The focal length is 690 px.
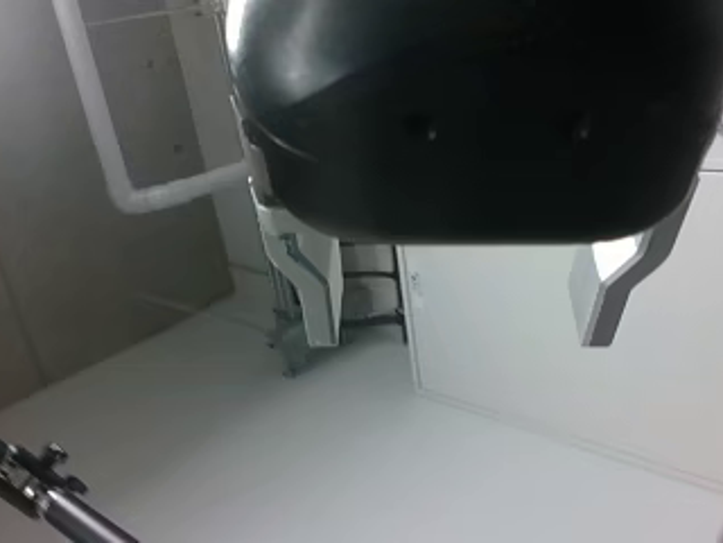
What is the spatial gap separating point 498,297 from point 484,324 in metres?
0.10

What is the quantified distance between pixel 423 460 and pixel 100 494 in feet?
2.63

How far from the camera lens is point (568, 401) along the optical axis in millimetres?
1586

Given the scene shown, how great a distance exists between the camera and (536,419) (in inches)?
65.96

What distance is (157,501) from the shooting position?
167.6 centimetres

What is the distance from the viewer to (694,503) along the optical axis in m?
1.40

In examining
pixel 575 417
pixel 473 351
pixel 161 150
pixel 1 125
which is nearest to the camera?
pixel 575 417

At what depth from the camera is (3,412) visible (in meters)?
2.20

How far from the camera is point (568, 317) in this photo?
149.6 centimetres

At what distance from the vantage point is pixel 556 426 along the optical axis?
1.64 metres

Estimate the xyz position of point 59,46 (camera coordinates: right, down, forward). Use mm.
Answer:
(-943, -705, 2246)

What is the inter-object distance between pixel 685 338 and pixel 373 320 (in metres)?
1.06

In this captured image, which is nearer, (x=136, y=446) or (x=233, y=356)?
(x=136, y=446)

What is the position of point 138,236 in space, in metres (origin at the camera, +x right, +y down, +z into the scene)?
(-0.798, -0.125, 2.540)

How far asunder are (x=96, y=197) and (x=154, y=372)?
24.67 inches

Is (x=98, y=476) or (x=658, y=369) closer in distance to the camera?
(x=658, y=369)

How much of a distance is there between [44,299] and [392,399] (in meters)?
1.21

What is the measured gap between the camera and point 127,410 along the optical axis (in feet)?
6.89

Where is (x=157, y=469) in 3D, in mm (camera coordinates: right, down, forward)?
(-523, 508, 1796)

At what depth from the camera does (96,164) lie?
238.9 centimetres

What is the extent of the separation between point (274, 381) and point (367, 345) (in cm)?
32.8

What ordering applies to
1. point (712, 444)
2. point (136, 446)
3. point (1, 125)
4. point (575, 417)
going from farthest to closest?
point (1, 125), point (136, 446), point (575, 417), point (712, 444)

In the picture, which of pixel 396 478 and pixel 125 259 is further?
pixel 125 259
